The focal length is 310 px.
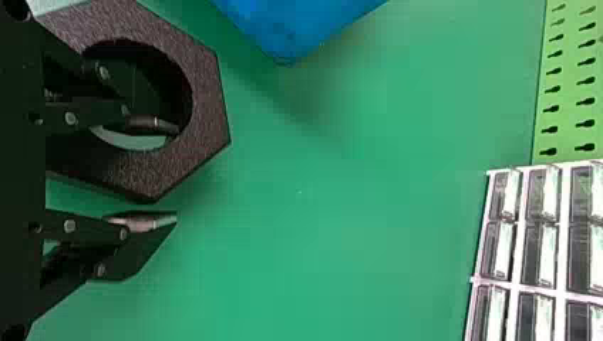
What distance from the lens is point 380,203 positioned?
0.303 m

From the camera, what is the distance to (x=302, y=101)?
0.833 feet

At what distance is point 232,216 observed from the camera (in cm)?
20.8

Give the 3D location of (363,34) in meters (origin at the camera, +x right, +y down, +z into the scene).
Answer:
(0.061, -0.140, 0.309)

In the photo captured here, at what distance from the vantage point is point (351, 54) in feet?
0.969

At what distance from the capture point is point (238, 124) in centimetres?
21.7

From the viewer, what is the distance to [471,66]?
1.479ft

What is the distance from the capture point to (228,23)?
0.718 feet

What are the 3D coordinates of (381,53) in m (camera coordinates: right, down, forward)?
(0.083, -0.127, 0.324)

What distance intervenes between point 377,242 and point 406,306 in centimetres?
8.1

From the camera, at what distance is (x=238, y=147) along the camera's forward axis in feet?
0.706

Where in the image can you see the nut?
(202,107)

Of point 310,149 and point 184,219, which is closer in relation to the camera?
point 184,219

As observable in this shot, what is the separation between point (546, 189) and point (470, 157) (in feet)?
0.311

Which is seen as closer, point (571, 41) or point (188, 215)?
point (188, 215)

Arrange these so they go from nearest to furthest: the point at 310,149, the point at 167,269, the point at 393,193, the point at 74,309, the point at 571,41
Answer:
the point at 74,309 → the point at 167,269 → the point at 310,149 → the point at 393,193 → the point at 571,41

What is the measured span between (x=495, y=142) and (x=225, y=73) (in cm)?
44.6

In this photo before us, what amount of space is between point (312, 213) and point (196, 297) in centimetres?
10.5
